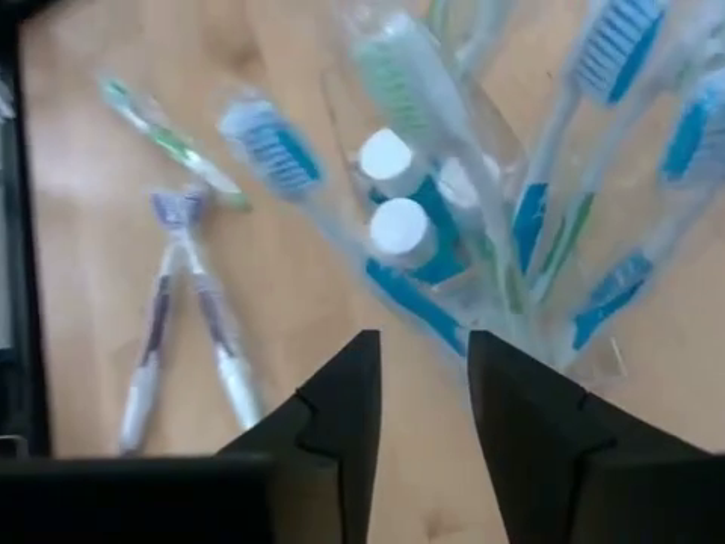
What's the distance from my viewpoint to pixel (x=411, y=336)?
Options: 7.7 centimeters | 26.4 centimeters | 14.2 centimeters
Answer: 26.4 centimeters
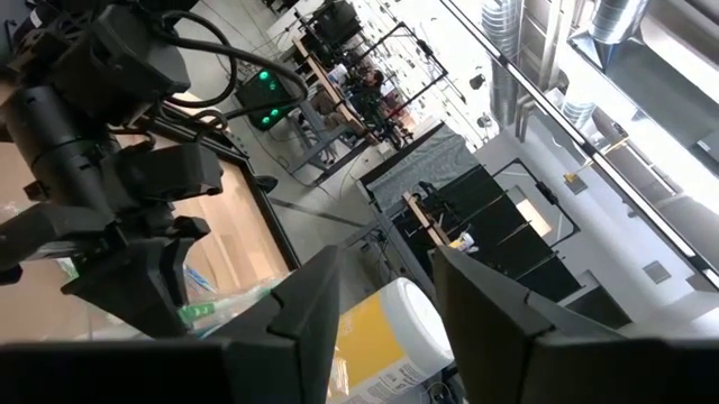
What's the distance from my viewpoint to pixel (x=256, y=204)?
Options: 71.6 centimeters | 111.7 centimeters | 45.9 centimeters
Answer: 71.6 centimeters
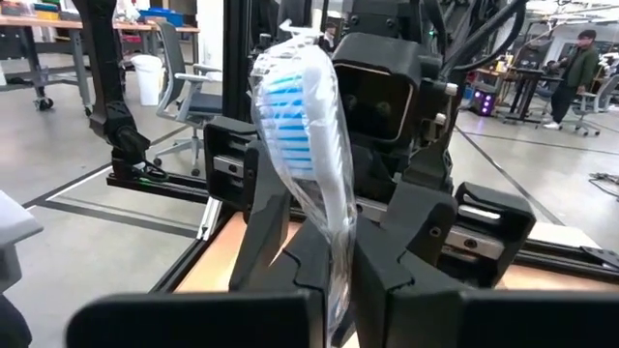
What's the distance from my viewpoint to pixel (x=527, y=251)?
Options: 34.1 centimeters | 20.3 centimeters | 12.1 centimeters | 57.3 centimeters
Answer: 57.3 centimeters
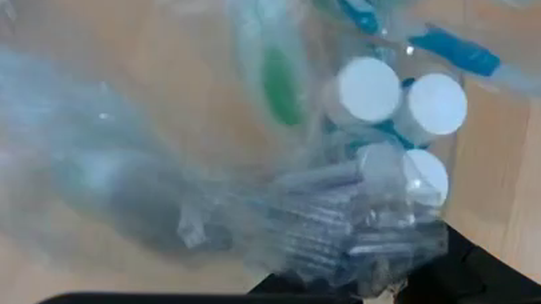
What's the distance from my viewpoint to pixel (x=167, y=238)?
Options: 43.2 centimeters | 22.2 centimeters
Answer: 22.2 centimeters
